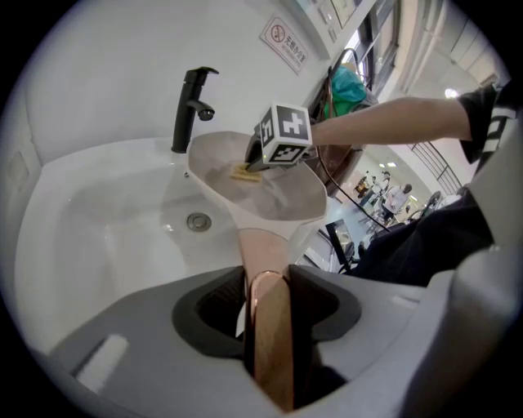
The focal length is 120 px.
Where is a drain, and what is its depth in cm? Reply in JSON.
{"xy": [198, 220], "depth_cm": 28.6}
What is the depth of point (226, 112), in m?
0.339
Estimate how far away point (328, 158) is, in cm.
48.1
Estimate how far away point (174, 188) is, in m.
0.261
